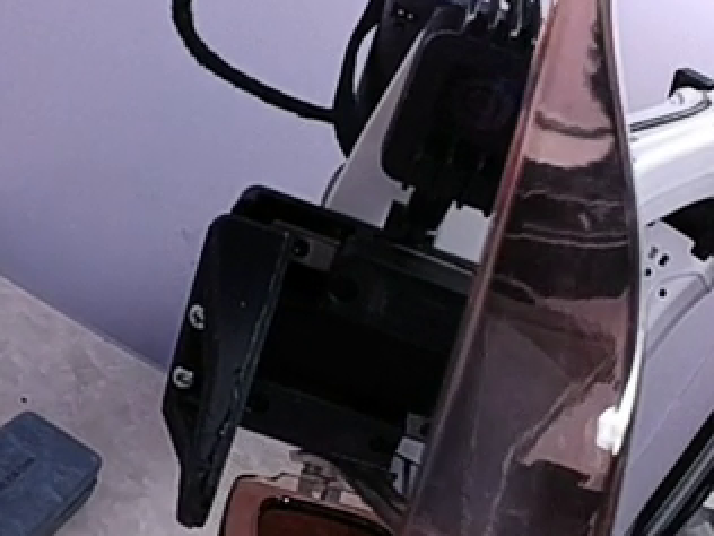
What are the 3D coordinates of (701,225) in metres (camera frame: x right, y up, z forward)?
(0.227, 0.028, 0.493)

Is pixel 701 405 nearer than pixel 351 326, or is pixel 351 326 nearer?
pixel 351 326

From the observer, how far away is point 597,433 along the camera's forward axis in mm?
65

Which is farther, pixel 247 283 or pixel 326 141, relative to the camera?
pixel 326 141

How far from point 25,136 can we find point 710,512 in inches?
43.42

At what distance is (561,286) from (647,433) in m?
0.80

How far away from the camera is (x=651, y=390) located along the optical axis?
0.78m

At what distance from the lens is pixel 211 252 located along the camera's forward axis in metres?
0.20

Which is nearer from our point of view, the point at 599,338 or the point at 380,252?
the point at 599,338

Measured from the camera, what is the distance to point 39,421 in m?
0.50

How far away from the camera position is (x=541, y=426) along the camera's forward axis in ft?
0.21

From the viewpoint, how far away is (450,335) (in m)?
0.22

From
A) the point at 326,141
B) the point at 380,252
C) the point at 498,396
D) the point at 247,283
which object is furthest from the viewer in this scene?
the point at 326,141

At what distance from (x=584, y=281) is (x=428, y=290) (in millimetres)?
144

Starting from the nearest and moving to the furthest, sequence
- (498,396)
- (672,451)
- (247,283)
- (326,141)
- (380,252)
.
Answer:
(498,396)
(247,283)
(380,252)
(326,141)
(672,451)

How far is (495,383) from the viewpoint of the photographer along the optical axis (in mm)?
67

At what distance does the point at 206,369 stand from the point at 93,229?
644mm

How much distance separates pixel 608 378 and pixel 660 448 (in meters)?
0.81

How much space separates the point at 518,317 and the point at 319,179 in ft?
2.27

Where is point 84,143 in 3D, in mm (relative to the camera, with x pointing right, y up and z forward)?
(-273, 125, 764)

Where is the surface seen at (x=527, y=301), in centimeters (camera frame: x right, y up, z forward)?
(1.5, -0.3, 6.8)

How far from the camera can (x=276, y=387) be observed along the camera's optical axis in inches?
8.89

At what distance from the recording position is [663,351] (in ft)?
2.52
